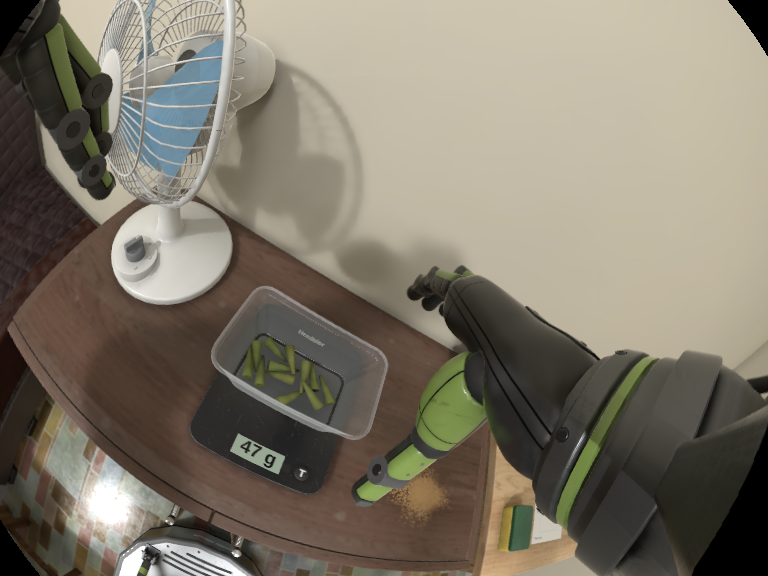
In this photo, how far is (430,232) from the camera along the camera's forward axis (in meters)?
0.369

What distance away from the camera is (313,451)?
0.276 metres

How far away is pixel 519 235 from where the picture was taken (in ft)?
1.103

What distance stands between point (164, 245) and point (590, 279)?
644 millimetres

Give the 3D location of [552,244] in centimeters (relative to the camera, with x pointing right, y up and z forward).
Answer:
(23.9, 6.2, 32.9)

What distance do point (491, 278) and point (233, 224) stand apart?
44.7 centimetres

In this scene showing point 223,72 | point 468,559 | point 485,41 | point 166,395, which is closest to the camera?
point 223,72

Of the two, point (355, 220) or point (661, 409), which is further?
point (355, 220)

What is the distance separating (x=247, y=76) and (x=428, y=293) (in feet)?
0.907

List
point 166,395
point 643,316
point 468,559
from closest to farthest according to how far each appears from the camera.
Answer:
point 166,395, point 468,559, point 643,316

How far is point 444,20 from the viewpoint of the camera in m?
0.181

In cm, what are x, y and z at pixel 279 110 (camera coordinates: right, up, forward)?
(-13.9, 23.7, 28.8)

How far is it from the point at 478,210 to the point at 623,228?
0.229 meters

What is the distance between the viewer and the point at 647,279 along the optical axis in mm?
306

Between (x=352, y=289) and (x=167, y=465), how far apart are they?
1.311ft

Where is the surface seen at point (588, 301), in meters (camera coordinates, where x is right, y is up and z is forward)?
(0.352, -0.023, 0.372)

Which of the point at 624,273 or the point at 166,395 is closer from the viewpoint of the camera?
the point at 166,395

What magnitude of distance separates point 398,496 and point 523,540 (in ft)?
0.945

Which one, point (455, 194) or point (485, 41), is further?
point (455, 194)

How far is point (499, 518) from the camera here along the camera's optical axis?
1.105 feet

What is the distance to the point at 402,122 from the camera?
276mm

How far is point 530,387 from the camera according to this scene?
0.066m

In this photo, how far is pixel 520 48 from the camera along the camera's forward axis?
0.181 meters
